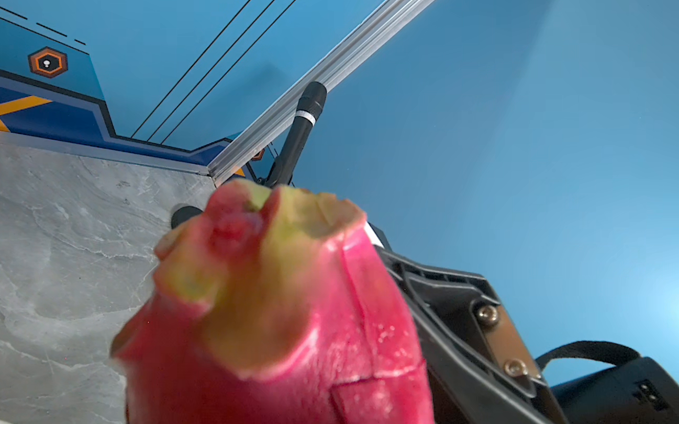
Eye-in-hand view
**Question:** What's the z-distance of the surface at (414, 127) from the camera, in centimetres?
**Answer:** 74.0 centimetres

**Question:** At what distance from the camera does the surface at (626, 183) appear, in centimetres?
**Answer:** 63.6 centimetres

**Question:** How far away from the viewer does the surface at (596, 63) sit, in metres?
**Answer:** 0.653 metres

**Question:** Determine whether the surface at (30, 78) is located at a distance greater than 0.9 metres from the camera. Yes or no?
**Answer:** No

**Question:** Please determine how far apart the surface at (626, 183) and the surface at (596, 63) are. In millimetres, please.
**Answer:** 184 millimetres

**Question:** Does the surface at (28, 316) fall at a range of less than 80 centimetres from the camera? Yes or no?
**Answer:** Yes

